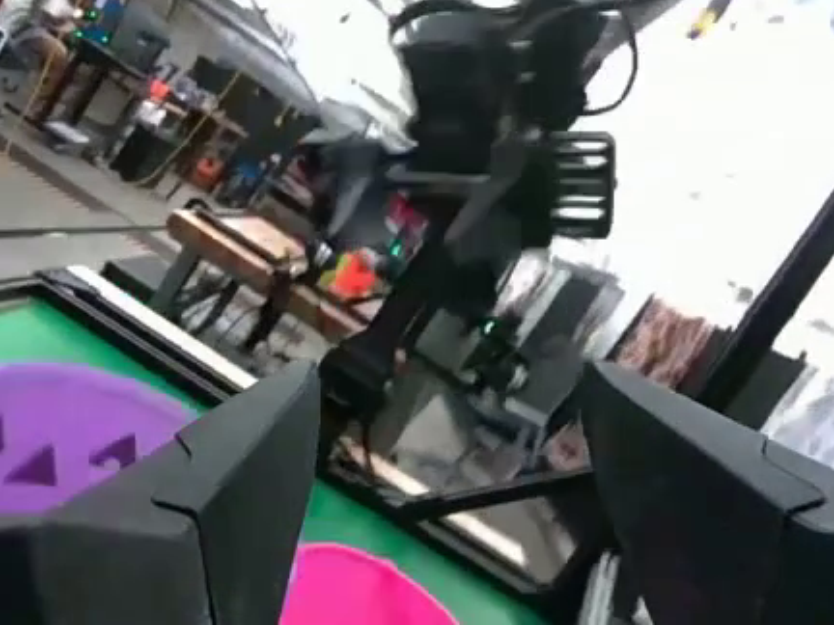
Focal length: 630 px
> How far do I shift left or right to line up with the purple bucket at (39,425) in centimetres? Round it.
Left 21 centimetres
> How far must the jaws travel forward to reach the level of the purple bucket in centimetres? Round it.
Roughly 20 centimetres
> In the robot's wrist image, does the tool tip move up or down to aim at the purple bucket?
Down
